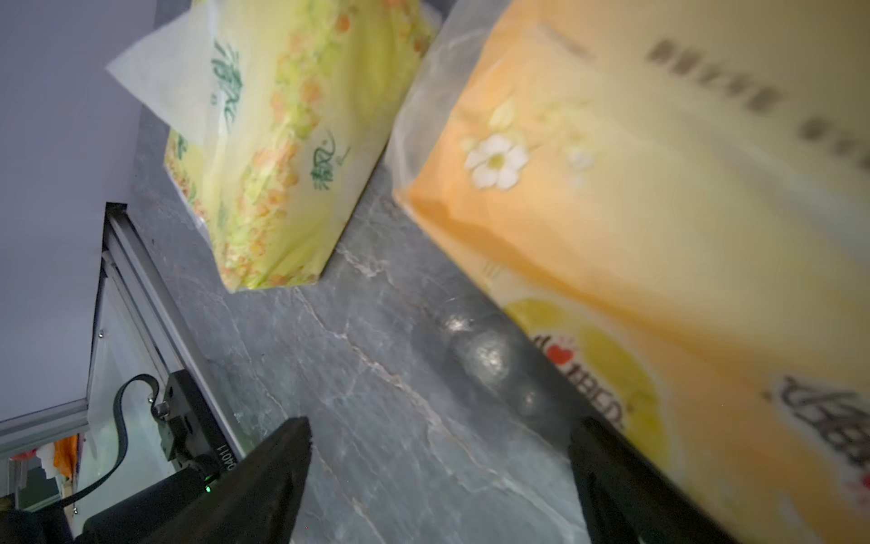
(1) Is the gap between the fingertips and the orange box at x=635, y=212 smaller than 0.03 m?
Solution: no
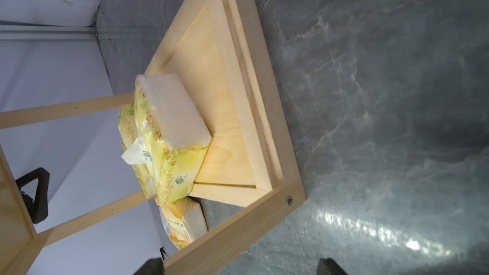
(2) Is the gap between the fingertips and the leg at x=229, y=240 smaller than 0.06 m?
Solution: yes
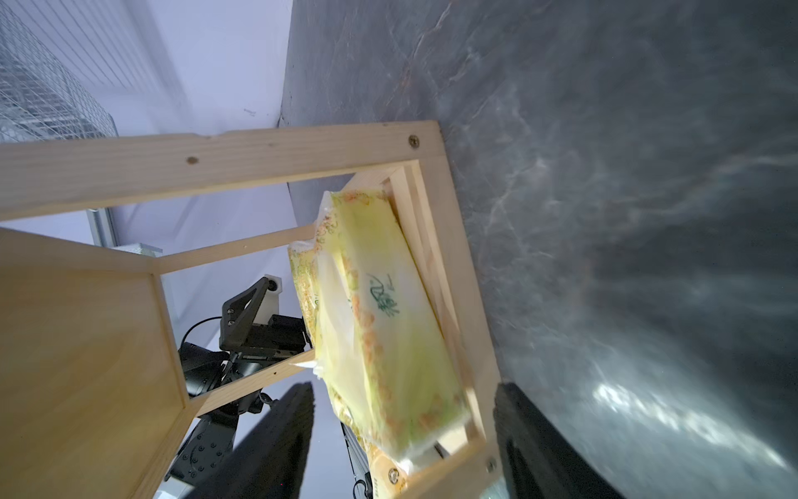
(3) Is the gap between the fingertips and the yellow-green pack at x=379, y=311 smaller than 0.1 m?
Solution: yes
